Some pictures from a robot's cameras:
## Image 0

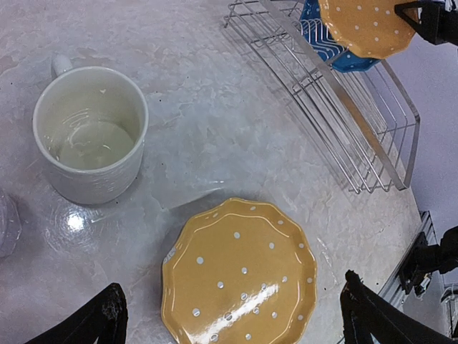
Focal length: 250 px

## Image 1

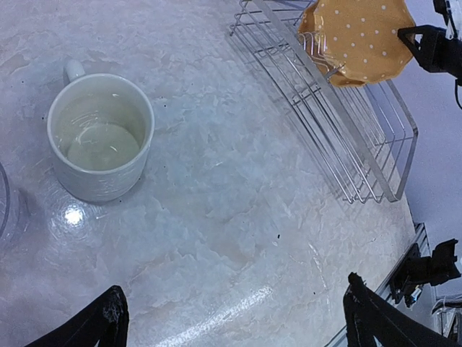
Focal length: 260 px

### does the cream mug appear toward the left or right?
left

